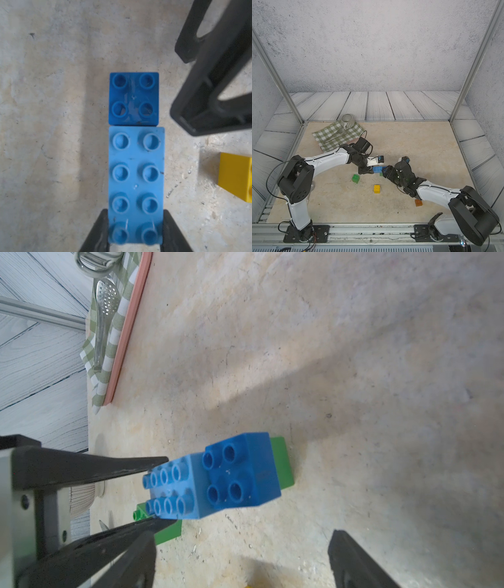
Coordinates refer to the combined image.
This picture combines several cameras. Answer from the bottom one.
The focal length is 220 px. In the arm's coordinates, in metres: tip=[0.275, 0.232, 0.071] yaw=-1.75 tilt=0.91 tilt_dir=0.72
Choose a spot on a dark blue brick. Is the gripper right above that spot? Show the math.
Dark blue brick: at (241, 472)
Spot straight below the gripper: (316, 500)
Offset right in the picture ~ -0.012 m
Offset up in the picture ~ 0.021 m
Picture right, in the arm's axes = (cos(yaw), sin(yaw)) = (cos(-1.75), sin(-1.75)) = (-0.178, -0.984)
Picture up, in the arm's axes = (-sin(yaw), cos(yaw)) = (0.984, -0.178)
Move = offset right * picture right + offset up * picture up = -0.012 * (-0.178, -0.984) + 0.021 * (0.984, -0.178) = (0.023, 0.008) m
New position = tip + move = (0.275, 0.232) + (0.023, 0.008) = (0.298, 0.240) m
Distance to move = sqrt(0.023**2 + 0.008**2) = 0.024 m
Lined up (within 0.02 m)? 0.024 >= 0.02, so no
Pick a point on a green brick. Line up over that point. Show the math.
Green brick: at (282, 462)
Spot straight below the gripper: (316, 500)
Offset right in the picture ~ -0.020 m
Offset up in the picture ~ 0.021 m
Picture right, in the arm's axes = (cos(yaw), sin(yaw)) = (cos(-1.75), sin(-1.75)) = (-0.178, -0.984)
Picture up, in the arm's axes = (-sin(yaw), cos(yaw)) = (0.984, -0.178)
Move = offset right * picture right + offset up * picture up = -0.020 * (-0.178, -0.984) + 0.021 * (0.984, -0.178) = (0.024, 0.016) m
New position = tip + move = (0.275, 0.232) + (0.024, 0.016) = (0.299, 0.248) m
Distance to move = sqrt(0.024**2 + 0.016**2) = 0.029 m
Lined up to begin with (within 0.02 m)? 0.029 >= 0.02, so no
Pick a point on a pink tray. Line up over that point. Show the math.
Pink tray: at (134, 302)
Spot straight below the gripper: (316, 500)
Offset right in the picture ~ -0.287 m
Offset up in the picture ~ 0.214 m
Picture right, in the arm's axes = (cos(yaw), sin(yaw)) = (cos(-1.75), sin(-1.75)) = (-0.178, -0.984)
Picture up, in the arm's axes = (-sin(yaw), cos(yaw)) = (0.984, -0.178)
Move = offset right * picture right + offset up * picture up = -0.287 * (-0.178, -0.984) + 0.214 * (0.984, -0.178) = (0.262, 0.244) m
New position = tip + move = (0.275, 0.232) + (0.262, 0.244) = (0.537, 0.476) m
Distance to move = sqrt(0.262**2 + 0.244**2) = 0.358 m
Lined up to begin with (within 0.02 m)? 0.358 >= 0.02, so no
